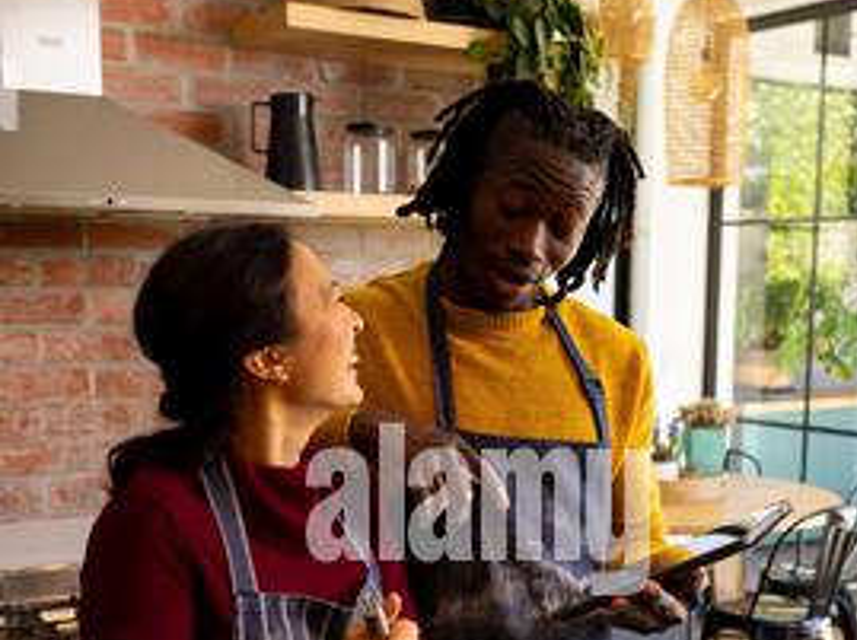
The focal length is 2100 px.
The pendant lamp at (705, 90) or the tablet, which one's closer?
The tablet.
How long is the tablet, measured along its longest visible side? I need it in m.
Around 0.26 m.
